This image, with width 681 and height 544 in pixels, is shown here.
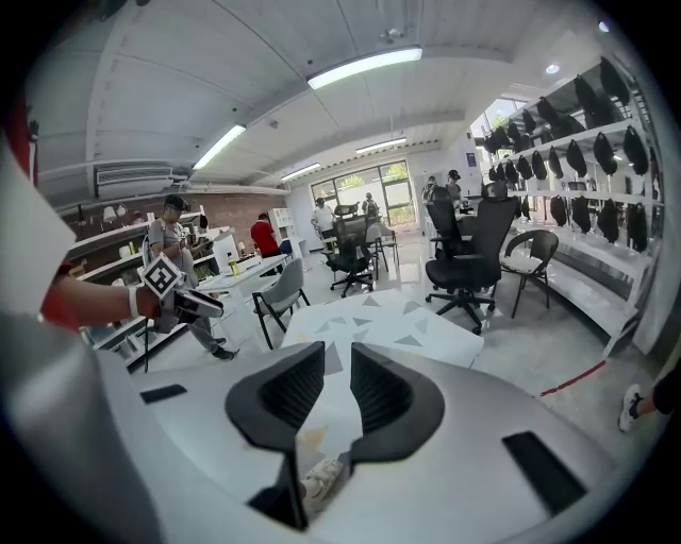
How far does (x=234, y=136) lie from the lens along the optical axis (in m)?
1.534

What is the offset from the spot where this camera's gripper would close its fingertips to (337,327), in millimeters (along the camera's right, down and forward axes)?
(2, 158, 418)

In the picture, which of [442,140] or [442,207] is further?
[442,140]

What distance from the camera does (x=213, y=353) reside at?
131.5 centimetres

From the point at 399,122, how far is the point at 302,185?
358.6 centimetres

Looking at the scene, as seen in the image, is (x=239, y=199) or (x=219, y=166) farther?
(x=239, y=199)

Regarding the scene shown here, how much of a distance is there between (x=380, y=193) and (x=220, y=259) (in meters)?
4.565

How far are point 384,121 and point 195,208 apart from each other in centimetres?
448.1

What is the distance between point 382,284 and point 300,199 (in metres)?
4.462

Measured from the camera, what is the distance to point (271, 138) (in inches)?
95.06

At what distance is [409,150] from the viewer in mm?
3905

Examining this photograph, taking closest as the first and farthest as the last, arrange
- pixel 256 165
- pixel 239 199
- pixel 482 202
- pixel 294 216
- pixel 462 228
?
pixel 482 202, pixel 462 228, pixel 256 165, pixel 239 199, pixel 294 216

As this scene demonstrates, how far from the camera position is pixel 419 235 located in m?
4.485

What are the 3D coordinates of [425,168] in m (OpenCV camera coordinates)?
(2.526, -2.883, 3.973)

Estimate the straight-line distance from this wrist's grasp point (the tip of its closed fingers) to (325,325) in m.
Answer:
0.473

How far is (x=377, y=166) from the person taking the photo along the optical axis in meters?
4.351

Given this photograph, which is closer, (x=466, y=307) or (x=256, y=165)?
(x=466, y=307)

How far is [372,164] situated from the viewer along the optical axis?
14.246ft

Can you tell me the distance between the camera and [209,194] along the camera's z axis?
3.078 m

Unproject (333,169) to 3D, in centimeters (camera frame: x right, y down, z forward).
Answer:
(-18.5, -307.4, 464.8)

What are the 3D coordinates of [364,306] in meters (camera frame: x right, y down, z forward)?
(0.098, 0.160, 0.613)

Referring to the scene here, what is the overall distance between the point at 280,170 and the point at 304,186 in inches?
60.41

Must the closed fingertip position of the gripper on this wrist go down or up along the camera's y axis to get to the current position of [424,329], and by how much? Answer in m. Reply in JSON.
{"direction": "down", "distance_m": 0.132}

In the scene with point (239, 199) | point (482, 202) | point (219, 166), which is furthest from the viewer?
point (239, 199)

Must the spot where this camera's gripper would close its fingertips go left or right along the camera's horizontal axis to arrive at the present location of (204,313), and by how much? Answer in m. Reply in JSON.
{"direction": "left", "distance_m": 0.283}

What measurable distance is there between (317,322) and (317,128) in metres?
3.403

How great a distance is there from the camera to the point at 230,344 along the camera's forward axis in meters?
1.569
